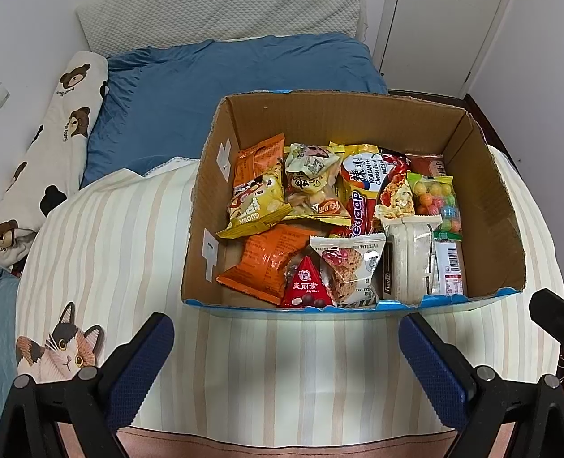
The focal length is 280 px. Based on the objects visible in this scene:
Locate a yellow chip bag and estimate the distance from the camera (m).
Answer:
[258, 209], 0.279 m

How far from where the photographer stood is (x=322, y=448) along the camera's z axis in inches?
9.45

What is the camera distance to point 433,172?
0.354 metres

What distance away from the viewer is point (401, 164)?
34.5 cm

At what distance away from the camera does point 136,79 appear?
41.75 inches

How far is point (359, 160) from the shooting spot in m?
0.360

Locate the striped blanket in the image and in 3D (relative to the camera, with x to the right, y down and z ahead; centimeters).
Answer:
(112, 234), at (-24.5, 0.7, 34.4)

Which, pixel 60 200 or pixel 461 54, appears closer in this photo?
pixel 60 200

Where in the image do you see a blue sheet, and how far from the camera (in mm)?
(202,77), 1040 mm

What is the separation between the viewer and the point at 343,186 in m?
0.348

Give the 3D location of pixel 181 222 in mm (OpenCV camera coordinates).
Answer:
(-133, -9, 346)

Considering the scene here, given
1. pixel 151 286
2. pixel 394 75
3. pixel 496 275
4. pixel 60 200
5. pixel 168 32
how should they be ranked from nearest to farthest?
pixel 496 275 < pixel 151 286 < pixel 60 200 < pixel 168 32 < pixel 394 75

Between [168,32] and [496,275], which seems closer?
[496,275]

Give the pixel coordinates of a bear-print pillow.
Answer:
(54,144)

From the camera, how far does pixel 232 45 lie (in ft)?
3.796

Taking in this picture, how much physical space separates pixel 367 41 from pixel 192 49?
1057 millimetres

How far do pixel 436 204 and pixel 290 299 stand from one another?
0.706ft

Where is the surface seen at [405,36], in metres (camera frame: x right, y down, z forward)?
(0.787, -1.250, 1.323)

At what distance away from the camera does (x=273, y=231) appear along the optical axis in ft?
1.001

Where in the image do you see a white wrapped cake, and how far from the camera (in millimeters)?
(410, 258), 267 millimeters

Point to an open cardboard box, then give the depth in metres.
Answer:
(488,216), 0.263 metres

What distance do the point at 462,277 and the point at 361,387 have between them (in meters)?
0.191

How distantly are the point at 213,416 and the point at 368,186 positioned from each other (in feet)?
1.100
